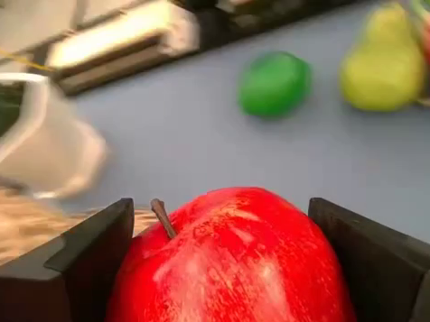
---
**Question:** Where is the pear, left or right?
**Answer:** Right.

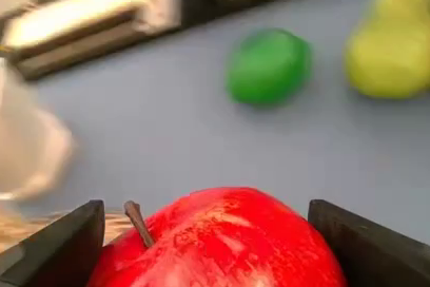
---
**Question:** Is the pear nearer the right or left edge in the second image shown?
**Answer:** Right.

